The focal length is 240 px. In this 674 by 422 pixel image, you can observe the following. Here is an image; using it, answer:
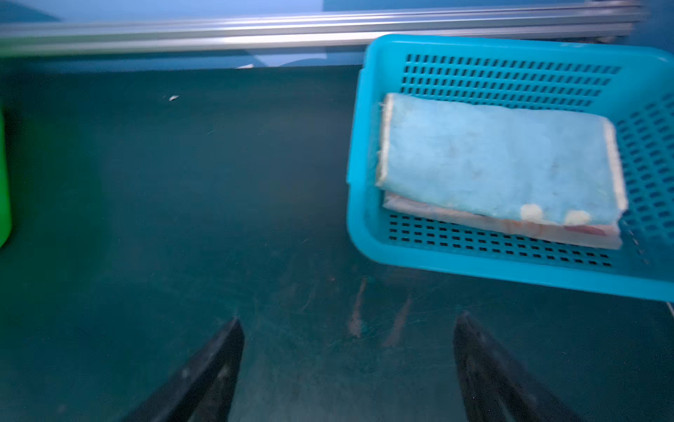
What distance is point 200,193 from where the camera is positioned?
324 millimetres

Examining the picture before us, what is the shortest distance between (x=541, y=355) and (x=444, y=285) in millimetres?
108

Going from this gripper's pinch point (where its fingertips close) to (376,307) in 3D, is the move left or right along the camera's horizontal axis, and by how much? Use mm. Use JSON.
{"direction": "right", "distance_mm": 42}

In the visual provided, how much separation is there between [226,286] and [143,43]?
36.7cm

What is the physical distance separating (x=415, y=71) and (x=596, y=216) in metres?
0.251

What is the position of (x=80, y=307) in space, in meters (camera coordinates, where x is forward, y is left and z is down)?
(0.267, 0.293, 0.117)

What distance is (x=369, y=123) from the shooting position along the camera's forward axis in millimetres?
246

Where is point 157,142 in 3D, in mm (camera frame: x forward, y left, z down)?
(359, 278, -78)

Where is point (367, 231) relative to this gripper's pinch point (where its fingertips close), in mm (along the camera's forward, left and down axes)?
(97, -24, -24)

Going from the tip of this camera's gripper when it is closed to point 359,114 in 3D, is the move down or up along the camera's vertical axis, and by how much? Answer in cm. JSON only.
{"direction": "up", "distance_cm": 13.2}

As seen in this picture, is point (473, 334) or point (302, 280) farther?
point (302, 280)

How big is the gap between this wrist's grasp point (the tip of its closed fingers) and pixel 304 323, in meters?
0.185

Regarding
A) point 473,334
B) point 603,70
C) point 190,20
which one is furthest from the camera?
point 190,20

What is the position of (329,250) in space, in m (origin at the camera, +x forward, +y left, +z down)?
(0.289, 0.013, 0.061)

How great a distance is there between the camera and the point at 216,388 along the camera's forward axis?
79mm

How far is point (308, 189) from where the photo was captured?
1.061ft

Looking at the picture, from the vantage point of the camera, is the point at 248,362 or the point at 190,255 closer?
the point at 248,362

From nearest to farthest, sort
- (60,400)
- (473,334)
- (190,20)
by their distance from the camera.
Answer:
1. (473,334)
2. (60,400)
3. (190,20)

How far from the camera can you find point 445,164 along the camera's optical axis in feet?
0.923

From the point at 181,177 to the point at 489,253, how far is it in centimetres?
41.4

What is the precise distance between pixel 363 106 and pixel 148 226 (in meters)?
0.305

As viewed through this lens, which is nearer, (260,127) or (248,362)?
(248,362)

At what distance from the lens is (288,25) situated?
1.126 feet

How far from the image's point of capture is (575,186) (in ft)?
0.837

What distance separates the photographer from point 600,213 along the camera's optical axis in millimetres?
244

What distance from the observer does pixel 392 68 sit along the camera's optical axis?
1.018 ft

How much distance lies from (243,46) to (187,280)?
0.315 meters
